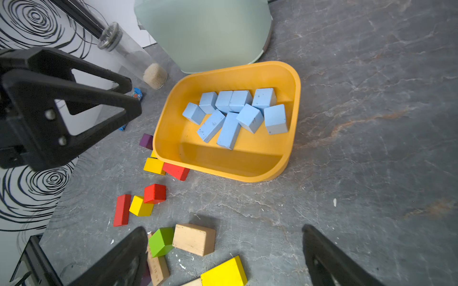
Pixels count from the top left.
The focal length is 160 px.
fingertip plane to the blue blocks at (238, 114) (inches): 9
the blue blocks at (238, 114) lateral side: right
